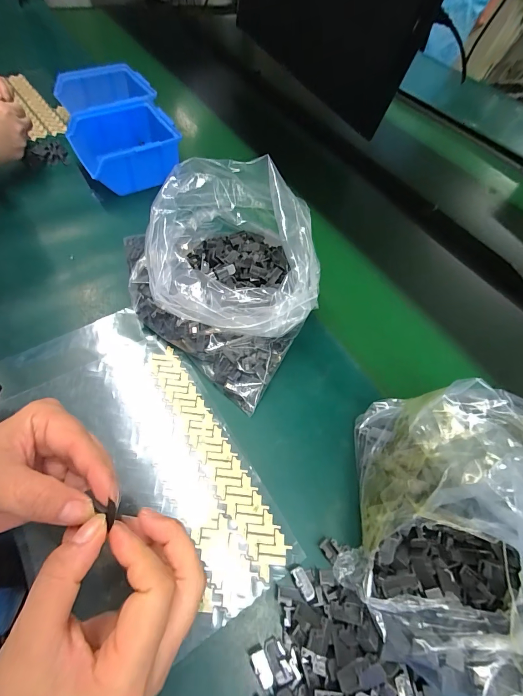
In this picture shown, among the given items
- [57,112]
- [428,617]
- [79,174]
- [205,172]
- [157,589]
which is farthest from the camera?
[57,112]

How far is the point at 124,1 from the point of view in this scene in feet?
2.948

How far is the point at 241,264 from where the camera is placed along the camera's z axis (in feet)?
1.215

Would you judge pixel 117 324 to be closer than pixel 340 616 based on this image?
No

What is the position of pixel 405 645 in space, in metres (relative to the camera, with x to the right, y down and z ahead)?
(0.088, 0.185, 0.227)

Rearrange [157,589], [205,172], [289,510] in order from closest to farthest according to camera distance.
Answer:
[157,589] < [289,510] < [205,172]

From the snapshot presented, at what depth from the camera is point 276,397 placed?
1.130 ft

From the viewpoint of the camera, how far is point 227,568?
10.51 inches

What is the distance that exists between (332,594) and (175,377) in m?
0.223

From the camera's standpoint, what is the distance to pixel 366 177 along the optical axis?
61.2 cm

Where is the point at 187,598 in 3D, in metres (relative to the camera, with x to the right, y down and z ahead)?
(-0.037, 0.123, 0.167)

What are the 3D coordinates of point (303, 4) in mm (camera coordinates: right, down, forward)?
(140, -1188, 1121)

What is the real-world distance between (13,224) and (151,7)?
102.9 cm

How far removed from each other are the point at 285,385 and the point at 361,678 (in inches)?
8.43

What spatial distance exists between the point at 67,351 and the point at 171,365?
0.364 feet

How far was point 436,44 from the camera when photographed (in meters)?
1.426

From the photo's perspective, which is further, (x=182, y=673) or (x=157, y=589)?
(x=182, y=673)

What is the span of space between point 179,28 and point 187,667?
1412mm

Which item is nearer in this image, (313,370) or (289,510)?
(289,510)

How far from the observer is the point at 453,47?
1434 mm

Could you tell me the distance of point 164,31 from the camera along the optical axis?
953mm

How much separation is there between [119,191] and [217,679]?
536mm

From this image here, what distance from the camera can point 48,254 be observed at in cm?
38.8
